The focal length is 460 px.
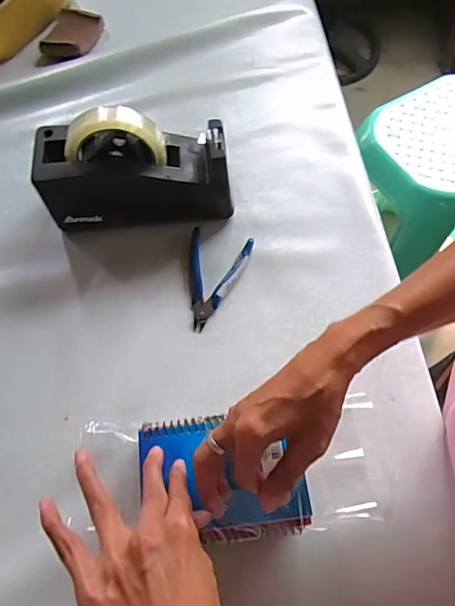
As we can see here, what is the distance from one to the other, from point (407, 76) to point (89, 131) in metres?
1.83

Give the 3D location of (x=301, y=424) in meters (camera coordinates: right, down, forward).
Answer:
(0.049, 0.080, 0.305)

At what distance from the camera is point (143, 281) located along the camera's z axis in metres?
0.51

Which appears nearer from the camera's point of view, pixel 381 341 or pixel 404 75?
pixel 381 341

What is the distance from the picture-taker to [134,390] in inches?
18.12

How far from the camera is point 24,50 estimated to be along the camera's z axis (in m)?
0.67

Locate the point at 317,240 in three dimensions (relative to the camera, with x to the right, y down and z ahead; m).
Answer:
(0.103, -0.072, 0.536)

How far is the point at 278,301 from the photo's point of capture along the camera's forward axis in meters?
0.50

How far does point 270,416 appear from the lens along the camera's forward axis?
1.006 feet

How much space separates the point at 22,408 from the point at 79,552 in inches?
8.13

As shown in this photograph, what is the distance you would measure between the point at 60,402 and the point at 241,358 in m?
0.18

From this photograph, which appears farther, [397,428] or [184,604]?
[397,428]

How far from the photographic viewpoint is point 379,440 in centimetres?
43.7

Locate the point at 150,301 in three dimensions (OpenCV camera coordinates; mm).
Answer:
(-82, -1, 497)

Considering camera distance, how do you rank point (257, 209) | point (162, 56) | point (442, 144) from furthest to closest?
point (442, 144) > point (162, 56) > point (257, 209)

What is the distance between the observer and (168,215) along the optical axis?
0.53 meters

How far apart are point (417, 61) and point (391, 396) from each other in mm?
1854

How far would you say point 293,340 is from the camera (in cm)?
48.4

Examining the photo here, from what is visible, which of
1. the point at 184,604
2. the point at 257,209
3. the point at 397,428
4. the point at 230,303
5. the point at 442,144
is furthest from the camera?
the point at 442,144

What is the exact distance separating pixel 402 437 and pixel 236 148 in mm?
389

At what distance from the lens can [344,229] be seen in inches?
21.24

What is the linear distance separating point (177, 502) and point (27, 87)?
0.57 meters

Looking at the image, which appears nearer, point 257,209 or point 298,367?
point 298,367
